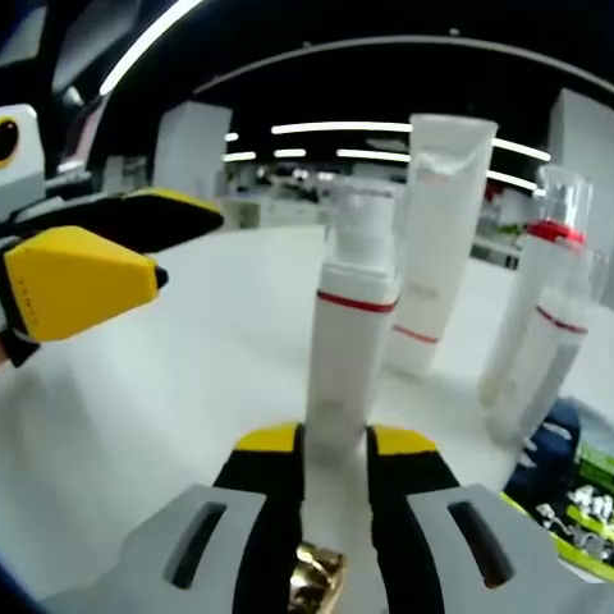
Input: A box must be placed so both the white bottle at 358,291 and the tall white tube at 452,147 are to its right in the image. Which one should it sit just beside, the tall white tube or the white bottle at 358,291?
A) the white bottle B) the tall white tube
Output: A
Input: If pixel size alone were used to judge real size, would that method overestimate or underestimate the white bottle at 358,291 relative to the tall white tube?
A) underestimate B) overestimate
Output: B
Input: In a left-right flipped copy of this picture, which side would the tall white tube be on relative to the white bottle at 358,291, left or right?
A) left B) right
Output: A
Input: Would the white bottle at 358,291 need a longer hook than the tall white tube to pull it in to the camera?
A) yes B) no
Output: B
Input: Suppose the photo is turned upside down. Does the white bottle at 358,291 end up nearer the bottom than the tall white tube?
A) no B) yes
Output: A
